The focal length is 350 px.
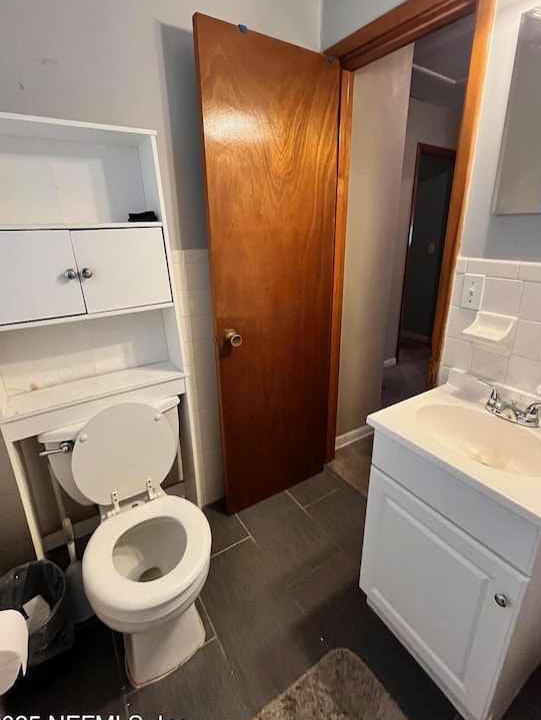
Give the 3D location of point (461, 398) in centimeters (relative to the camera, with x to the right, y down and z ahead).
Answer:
(66, 13, 119)

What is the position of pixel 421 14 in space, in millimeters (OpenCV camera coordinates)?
(513, -1174, 1092)

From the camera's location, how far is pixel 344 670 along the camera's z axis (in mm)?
1203

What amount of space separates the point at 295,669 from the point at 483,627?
64 centimetres

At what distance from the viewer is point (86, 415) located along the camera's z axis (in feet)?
4.20

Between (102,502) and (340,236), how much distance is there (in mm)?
1521

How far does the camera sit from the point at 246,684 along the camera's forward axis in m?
1.19

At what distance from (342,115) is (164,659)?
2.21 meters

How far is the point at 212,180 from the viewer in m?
1.28

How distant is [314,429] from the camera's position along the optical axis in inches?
77.0

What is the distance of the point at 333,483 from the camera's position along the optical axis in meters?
2.00

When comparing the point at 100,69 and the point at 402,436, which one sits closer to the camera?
the point at 402,436

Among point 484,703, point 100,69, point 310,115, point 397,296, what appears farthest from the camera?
point 397,296

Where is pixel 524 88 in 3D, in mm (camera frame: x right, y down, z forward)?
(715, -766, 904)

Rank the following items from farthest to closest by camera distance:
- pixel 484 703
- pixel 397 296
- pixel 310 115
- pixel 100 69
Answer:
pixel 397 296
pixel 310 115
pixel 100 69
pixel 484 703

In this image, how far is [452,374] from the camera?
125 centimetres

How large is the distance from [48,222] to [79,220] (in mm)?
101

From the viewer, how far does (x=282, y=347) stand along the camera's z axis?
1.68 meters

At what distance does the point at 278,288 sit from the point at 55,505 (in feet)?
4.34

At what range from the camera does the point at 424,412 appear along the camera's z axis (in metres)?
1.16

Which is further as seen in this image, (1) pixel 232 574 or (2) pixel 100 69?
(1) pixel 232 574

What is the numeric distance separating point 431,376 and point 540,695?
1023 mm

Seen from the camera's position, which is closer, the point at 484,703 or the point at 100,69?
the point at 484,703
